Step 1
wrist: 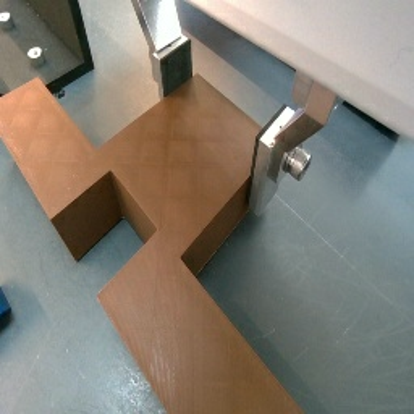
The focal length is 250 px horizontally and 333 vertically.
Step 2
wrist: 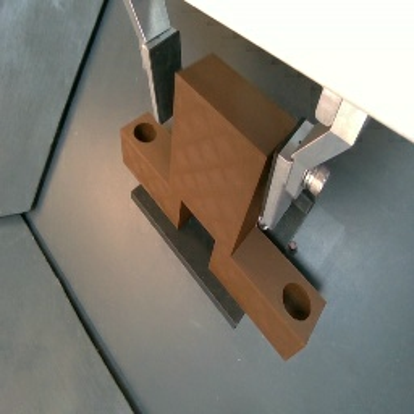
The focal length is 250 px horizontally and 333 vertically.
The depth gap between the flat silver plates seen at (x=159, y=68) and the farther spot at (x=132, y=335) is 124 mm.
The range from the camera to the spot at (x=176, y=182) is 176 mm.
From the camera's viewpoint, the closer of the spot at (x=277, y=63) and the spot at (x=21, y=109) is the spot at (x=277, y=63).
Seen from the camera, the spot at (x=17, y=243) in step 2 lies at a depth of 322 mm.
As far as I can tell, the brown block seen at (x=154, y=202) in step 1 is 118 mm from the camera.
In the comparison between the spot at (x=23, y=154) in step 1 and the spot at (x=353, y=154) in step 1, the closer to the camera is the spot at (x=23, y=154) in step 1.
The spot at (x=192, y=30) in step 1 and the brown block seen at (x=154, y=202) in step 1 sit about 162 mm from each other.
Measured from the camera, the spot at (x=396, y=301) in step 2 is 169 mm away.
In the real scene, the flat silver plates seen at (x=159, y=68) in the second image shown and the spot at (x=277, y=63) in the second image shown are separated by 105 mm, point to point.
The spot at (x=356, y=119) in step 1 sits 188 mm from the camera.
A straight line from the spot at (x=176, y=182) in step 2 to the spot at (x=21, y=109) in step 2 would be 233 mm long.
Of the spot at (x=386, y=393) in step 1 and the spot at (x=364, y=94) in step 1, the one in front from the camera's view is the spot at (x=364, y=94) in step 1.
